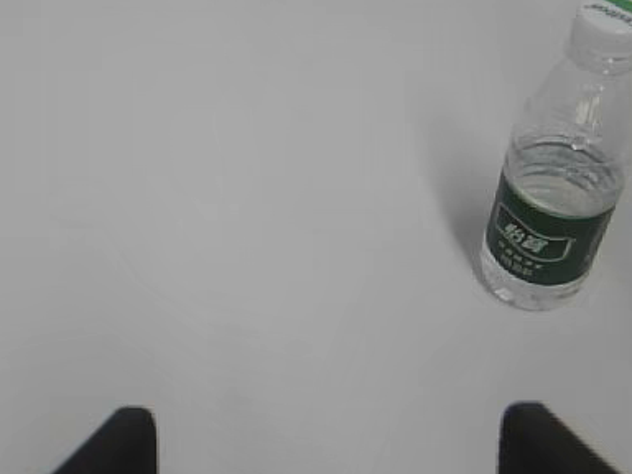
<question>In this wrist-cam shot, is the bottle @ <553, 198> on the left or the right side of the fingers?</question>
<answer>Right, that's it.</answer>
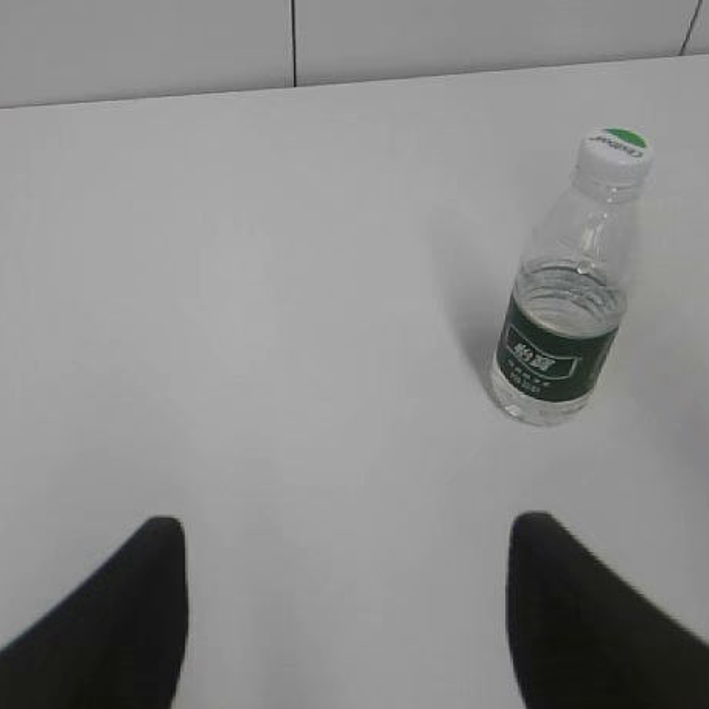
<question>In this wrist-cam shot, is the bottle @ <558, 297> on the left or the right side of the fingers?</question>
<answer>Right, that's it.</answer>
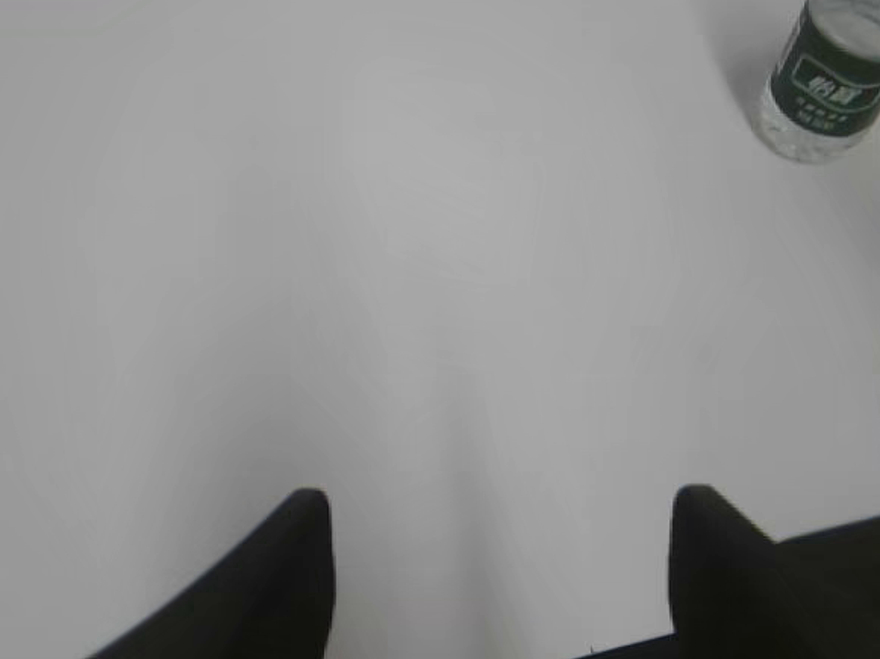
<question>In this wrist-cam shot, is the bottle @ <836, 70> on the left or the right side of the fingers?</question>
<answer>Right, that's it.</answer>
